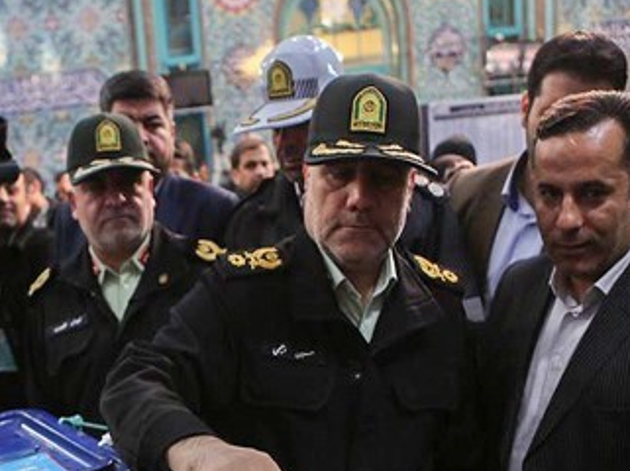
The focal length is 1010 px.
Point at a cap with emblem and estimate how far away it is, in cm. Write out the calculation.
Pixel: (366, 122)
Endpoints: (311, 120), (419, 124)
Size in the image = √((419 - 311)² + (124 - 120)²) = 108 px
Physical size ≈ 19.2 cm
Depth = focal length · physical size / size in the image = 1010 · 19.2 / 108 = 179.6 cm
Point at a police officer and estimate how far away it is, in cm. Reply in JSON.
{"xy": [315, 358], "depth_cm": 181.6}
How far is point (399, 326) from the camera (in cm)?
181.4
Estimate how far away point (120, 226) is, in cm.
237.2
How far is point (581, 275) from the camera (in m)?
1.915
